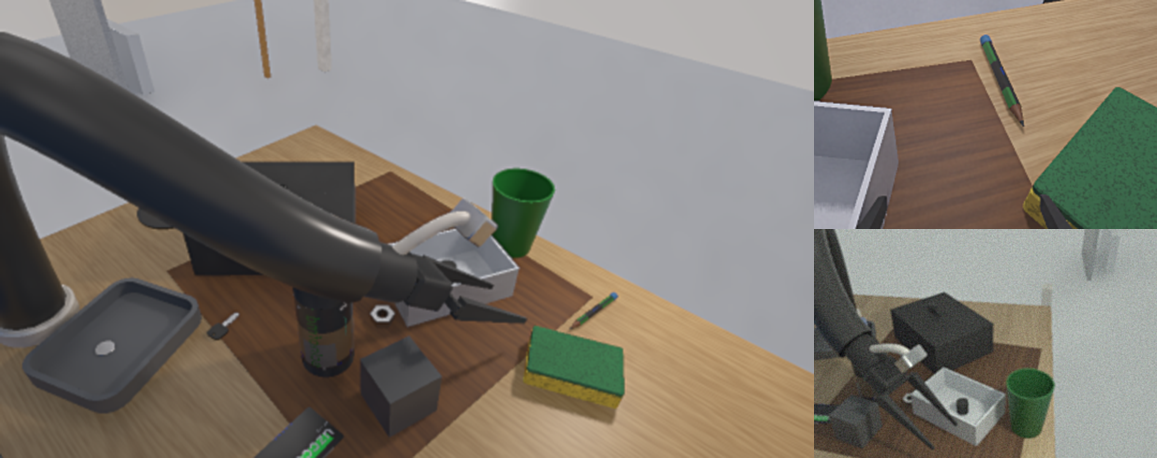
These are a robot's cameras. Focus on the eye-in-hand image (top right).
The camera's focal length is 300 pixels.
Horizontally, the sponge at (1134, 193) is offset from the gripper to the right.
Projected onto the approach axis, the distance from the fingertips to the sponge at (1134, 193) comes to 18 millimetres.
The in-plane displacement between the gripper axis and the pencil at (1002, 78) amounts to 32 millimetres right and 34 millimetres up.
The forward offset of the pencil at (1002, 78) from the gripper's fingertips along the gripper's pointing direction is 112 millimetres.
